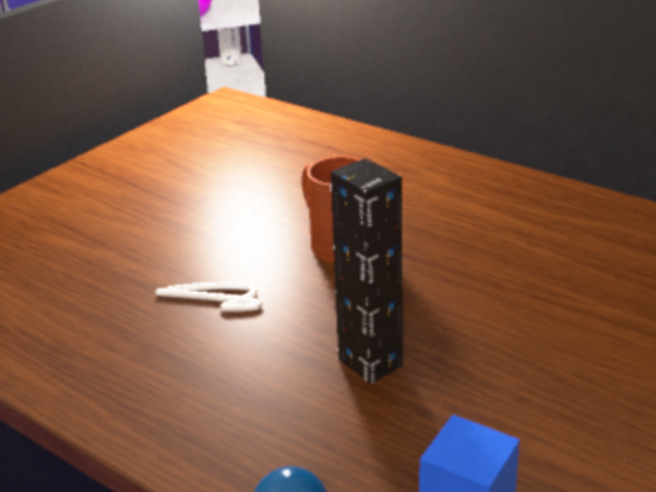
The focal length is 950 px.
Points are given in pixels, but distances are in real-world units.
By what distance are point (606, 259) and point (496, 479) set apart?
0.395m

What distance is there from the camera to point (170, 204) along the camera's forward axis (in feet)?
3.736

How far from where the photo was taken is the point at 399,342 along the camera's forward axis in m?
0.848

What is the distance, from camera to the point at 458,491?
0.687 metres

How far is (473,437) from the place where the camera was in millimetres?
709

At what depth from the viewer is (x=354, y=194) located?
759mm

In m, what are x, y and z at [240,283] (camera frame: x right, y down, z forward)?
(-0.089, 0.038, 0.977)

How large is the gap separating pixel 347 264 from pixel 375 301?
0.038m

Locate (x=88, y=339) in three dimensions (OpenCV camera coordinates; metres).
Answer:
(-0.228, 0.089, 0.919)

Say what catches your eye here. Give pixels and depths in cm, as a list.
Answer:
- block (468,477): 67.7 cm
- box (368,266): 78.2 cm

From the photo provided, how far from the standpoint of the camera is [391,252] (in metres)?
0.792

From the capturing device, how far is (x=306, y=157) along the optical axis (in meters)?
1.231

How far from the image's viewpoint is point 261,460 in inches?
30.48
